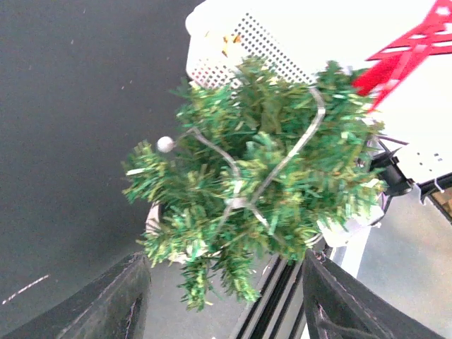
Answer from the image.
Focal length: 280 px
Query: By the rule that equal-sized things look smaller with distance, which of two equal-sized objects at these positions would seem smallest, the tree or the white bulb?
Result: The white bulb.
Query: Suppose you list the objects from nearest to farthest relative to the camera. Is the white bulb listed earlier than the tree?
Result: No.
